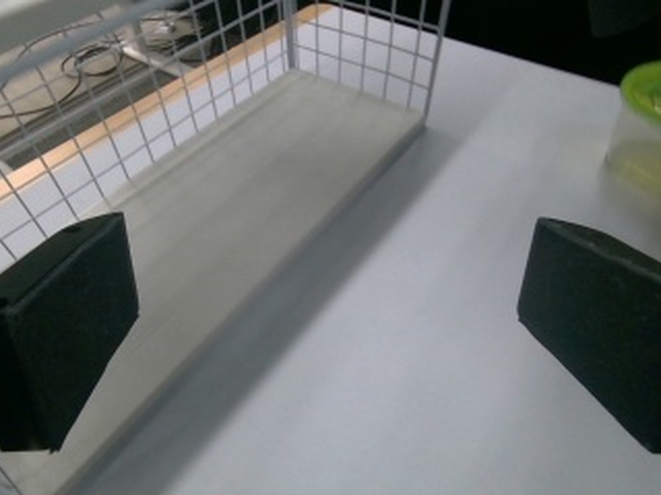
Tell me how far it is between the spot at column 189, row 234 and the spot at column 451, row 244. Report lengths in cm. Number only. 18.7
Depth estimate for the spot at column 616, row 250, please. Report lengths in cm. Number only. 8.1
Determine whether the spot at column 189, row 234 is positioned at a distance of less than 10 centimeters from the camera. no
